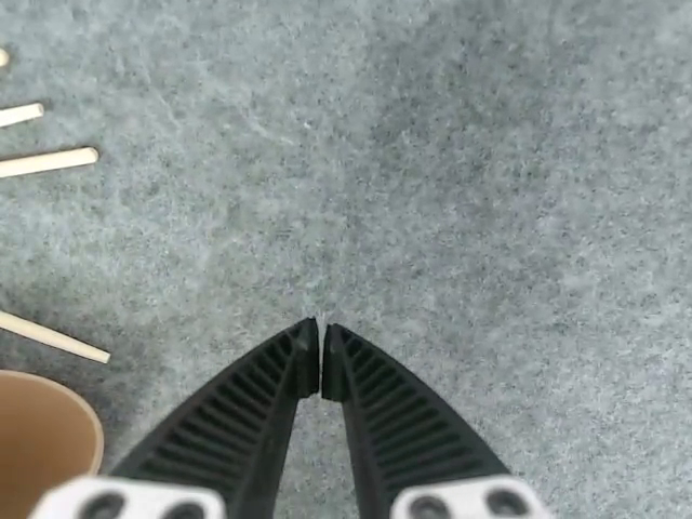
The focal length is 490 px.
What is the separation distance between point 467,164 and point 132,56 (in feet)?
0.424

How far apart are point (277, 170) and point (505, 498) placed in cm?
14.1

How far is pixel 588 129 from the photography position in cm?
18.2

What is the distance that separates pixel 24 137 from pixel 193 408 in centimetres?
14.7

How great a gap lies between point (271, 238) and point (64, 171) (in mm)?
82

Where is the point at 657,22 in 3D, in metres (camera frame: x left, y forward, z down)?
(-0.109, 0.176, -0.086)

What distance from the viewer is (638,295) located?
19.4 cm

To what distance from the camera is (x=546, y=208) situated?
0.616 feet

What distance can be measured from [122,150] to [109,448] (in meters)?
0.123

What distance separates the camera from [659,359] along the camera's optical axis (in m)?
0.199

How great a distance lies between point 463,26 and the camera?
0.578ft

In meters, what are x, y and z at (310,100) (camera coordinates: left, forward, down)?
(0.016, 0.180, -0.059)

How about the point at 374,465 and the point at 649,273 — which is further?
the point at 649,273

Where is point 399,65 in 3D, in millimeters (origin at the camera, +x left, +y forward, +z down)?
(-16, 178, -71)

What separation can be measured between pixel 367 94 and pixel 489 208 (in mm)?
63

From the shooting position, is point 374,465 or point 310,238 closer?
point 374,465

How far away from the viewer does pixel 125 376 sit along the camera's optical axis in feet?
0.657

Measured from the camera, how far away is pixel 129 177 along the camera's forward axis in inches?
7.30

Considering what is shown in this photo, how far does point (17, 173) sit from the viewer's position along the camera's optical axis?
18.5 cm

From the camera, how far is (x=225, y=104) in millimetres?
180
